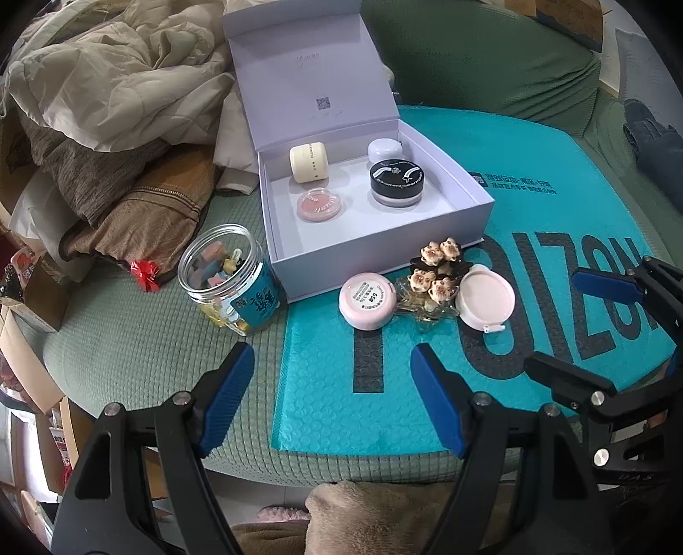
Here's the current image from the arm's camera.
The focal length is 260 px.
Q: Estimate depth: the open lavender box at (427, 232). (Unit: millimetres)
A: 220 millimetres
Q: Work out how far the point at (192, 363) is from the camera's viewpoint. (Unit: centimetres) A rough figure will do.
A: 22 centimetres
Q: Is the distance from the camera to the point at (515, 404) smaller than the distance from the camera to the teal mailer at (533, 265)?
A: yep
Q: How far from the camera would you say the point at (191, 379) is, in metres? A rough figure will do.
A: 0.21 metres
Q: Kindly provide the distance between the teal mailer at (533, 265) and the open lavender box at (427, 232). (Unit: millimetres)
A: 146 millimetres
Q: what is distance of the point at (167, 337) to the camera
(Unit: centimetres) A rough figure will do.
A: 24 centimetres
